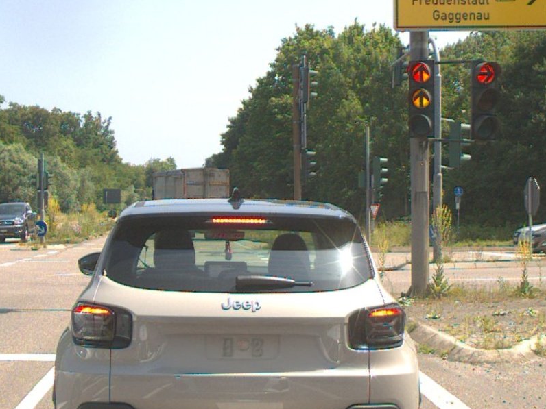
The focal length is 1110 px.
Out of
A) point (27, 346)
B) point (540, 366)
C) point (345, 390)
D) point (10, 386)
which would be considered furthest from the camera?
point (27, 346)

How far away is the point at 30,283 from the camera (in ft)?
71.2

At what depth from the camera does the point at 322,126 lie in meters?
70.7

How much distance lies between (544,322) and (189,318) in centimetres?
899

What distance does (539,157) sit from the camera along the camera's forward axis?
56.1m

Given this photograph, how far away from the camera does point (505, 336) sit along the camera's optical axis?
11.8m

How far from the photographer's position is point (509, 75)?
5794 cm

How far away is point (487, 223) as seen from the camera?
57522mm

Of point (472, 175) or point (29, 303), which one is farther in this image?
point (472, 175)

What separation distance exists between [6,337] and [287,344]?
8454 millimetres

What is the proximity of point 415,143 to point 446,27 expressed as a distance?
47859 mm

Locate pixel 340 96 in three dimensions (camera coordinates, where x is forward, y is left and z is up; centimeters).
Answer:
(7161, -433, 661)

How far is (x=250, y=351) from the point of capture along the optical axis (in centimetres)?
499

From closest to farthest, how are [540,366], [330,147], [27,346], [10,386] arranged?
[10,386], [540,366], [27,346], [330,147]

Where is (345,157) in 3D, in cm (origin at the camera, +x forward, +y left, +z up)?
(6790, -441, 270)

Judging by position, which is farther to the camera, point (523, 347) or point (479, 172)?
point (479, 172)

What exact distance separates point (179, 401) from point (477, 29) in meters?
12.9

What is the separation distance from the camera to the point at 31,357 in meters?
11.0

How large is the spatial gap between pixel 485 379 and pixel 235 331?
217 inches

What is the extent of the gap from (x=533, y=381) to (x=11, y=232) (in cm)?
4323

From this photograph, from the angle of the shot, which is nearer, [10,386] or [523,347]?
[10,386]

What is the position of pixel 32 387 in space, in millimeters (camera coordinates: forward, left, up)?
(9180, 2007, -1456)

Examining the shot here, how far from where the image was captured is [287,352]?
4942 millimetres
